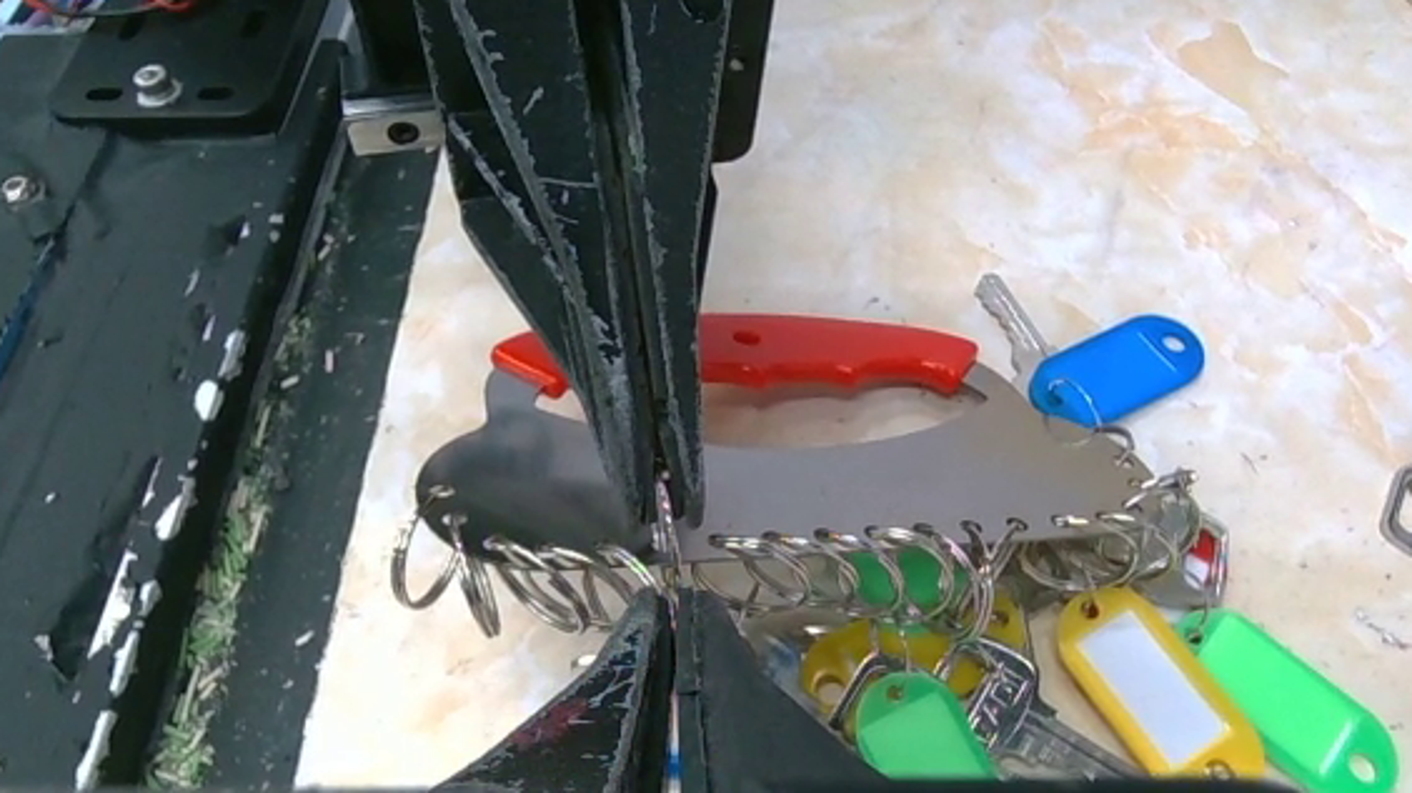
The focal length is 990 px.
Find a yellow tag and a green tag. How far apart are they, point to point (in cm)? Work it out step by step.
Yellow tag: pixel (1122, 654), depth: about 20.0 cm
Green tag: pixel (1323, 736), depth: about 19.3 cm
Difference across the image: about 4.0 cm
Depth difference = 20.0 - 19.3 = 0.7 cm
Straight-line distance = sqrt(difference across the image^2 + depth difference^2) = sqrt(4.0^2 + 0.7^2) = 4.1 cm
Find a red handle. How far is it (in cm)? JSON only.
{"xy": [749, 348], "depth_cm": 23.9}
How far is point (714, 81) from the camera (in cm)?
13.8
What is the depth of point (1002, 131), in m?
0.291
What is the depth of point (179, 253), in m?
0.275
